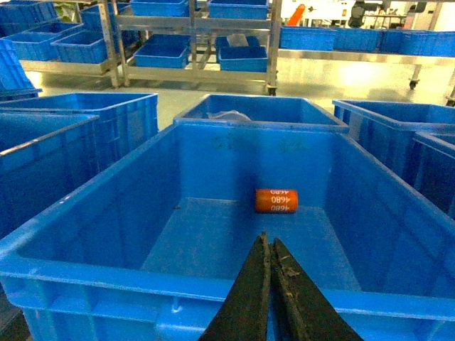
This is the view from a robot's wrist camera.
Query: Please check if the orange cap's width goes beyond 2 centimetres.
Result: yes
